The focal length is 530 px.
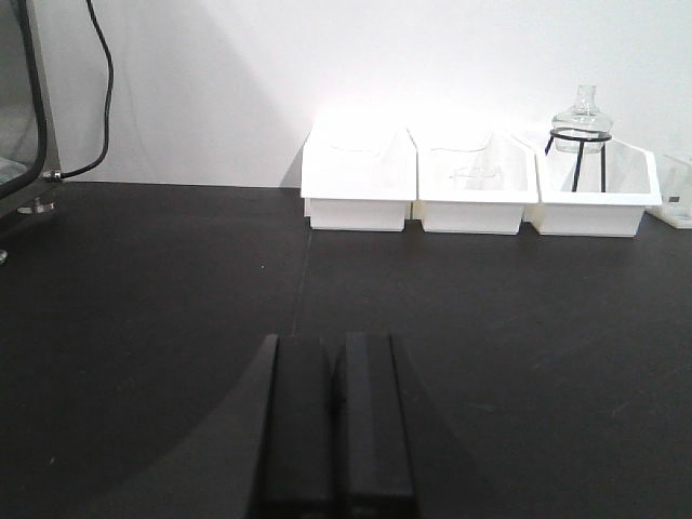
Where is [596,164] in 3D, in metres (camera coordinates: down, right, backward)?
(-0.104, 0.379, -0.781)

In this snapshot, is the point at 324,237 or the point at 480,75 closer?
the point at 324,237

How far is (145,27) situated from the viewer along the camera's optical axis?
842 mm

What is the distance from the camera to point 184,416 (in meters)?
0.387

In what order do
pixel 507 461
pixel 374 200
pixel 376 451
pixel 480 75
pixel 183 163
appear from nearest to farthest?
pixel 376 451 → pixel 507 461 → pixel 374 200 → pixel 480 75 → pixel 183 163

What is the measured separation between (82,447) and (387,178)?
1.862 ft

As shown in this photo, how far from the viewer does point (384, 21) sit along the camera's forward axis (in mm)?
827

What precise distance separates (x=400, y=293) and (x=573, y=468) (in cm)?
25.3

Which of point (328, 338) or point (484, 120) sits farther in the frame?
point (484, 120)

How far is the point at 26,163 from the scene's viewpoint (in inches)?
30.11

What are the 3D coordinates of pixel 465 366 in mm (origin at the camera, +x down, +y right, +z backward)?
(109, 111, -453)

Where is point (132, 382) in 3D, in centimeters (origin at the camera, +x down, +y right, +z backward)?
(11.4, -15.7, -42.3)

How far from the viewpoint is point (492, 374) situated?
44.3 centimetres

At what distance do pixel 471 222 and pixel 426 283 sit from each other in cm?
17.5

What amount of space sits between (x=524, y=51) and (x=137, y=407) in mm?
747

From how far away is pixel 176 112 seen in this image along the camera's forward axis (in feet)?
2.928

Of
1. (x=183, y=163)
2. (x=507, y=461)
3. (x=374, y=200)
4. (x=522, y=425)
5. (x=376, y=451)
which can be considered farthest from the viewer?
(x=183, y=163)

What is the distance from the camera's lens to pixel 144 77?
871 millimetres

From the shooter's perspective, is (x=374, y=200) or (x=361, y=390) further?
(x=374, y=200)

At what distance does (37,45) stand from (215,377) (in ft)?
1.860

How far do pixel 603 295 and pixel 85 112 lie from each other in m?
0.810

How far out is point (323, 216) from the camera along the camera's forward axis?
738 millimetres

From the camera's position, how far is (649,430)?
384mm
